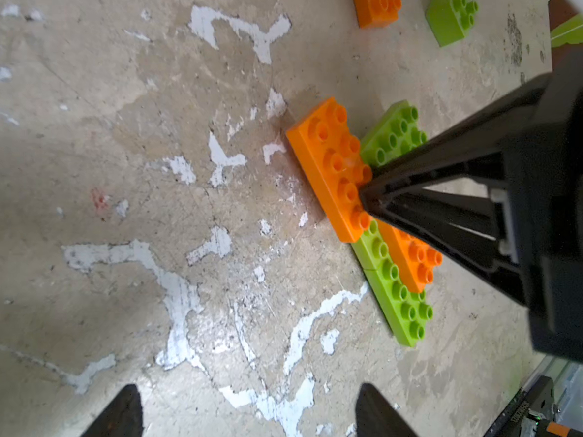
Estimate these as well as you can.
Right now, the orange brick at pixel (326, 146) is 11.4 centimeters from the gripper tips.
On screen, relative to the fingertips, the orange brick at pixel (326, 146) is higher.
